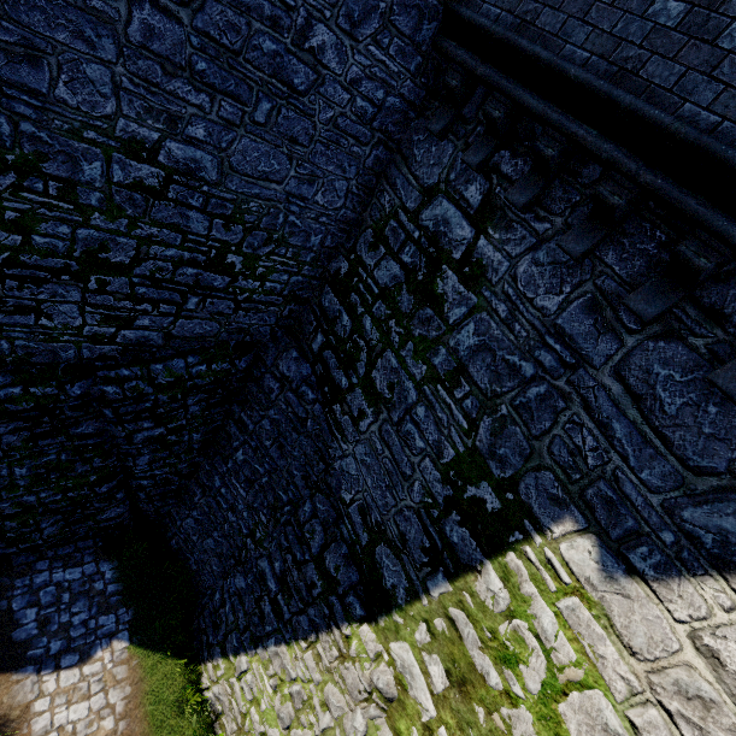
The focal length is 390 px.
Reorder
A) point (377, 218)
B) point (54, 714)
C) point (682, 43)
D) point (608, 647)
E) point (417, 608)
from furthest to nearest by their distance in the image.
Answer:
point (54, 714)
point (377, 218)
point (417, 608)
point (608, 647)
point (682, 43)

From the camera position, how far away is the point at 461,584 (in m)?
5.48

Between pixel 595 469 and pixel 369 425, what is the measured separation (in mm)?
3690

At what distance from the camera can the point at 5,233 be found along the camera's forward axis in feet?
16.7

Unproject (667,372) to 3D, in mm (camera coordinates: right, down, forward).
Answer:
(2946, 50, 3811)

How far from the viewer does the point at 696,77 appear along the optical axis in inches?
130

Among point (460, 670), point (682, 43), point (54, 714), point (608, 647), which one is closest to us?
point (682, 43)

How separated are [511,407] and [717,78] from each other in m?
3.57

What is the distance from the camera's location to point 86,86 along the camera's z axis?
4337 mm

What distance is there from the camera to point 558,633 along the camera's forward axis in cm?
451

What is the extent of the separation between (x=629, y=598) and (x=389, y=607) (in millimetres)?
3806

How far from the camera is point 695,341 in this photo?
366 cm

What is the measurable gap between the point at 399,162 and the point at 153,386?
6.39m

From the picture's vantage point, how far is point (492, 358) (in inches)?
205

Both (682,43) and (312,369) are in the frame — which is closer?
(682,43)

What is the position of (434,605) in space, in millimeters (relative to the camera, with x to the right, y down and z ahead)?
(998, 3579, 5831)

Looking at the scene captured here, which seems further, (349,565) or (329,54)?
(349,565)

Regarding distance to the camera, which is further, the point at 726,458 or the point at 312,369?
the point at 312,369

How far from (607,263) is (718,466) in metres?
2.22

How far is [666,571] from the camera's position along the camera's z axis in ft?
12.4

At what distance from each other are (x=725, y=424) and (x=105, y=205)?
7.66 metres

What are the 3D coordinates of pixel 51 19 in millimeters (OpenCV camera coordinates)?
(-3199, -3513, 3853)

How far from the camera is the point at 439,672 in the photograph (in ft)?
18.8
